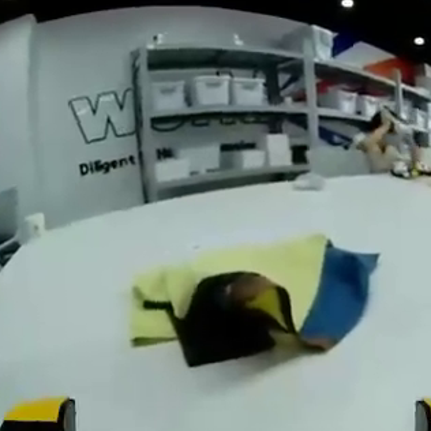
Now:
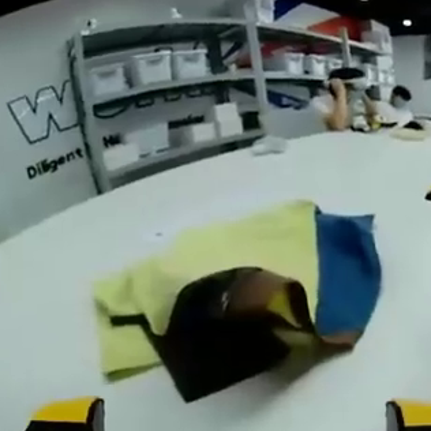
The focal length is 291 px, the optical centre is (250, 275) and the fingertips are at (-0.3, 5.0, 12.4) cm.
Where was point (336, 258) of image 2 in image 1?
[333, 283]
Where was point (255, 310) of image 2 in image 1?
[254, 309]
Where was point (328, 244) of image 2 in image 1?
[330, 272]
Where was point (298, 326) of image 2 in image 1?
[286, 328]
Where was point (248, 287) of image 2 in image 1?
[249, 287]
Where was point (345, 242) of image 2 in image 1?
[345, 272]
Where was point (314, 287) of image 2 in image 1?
[307, 301]
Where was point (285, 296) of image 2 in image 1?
[278, 302]
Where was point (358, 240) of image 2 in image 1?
[356, 272]
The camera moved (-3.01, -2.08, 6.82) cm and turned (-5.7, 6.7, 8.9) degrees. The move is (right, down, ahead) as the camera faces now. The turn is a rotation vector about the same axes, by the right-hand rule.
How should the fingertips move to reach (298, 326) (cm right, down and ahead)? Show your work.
In image 1: (286, 328)
Lens distortion: small
Corrected for the turn = (286, 328) rotated by (5.7, -6.7, -8.9) degrees = (257, 295)
Shift in x = 257 - 298 = -41 px
Pixels from centre = 257 - 250 = 7 px
Depth = (focal length × move right - pixels from centre × move ahead) / shift = (291 × (-3.01) - 7 × 6.82) / (-41) = (-875.91 - 47.74) / (-41) = -923.65 / (-41) = 22.5 cm
Right of the camera ≈ 3.8 cm
Down from the camera ≈ 4.1 cm
Offset = (right, down, depth) - fingertips = (3.8, 4.1, 22.5) - (-0.3, 5.0, 12.4) = (4.1, -0.9, 10.1) cm
Would closing now pinch that exact spot? no
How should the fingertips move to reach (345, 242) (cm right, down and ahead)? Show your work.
In image 1: (345, 272)
Lens distortion: small
Corrected for the turn = (345, 272) rotated by (5.7, -6.7, -8.9) degrees = (306, 232)
Shift in x = 306 - 345 = -39 px
Pixels from centre = 306 - 250 = 56 px
Depth = (focal length × move right - pixels from centre × move ahead) / shift = (291 × (-3.01) - 56 × 6.82) / (-39) = (-875.91 - 381.92) / (-39) = -1257.83 / (-39) = 32.3 cm
Right of the camera ≈ 11.1 cm
Down from the camera ≈ -3.8 cm
Offset = (right, down, depth) - fingertips = (11.1, -3.8, 32.3) - (-0.3, 5.0, 12.4) = (11.4, -8.8, 19.9) cm
Would closing now pinch that exact spot? no
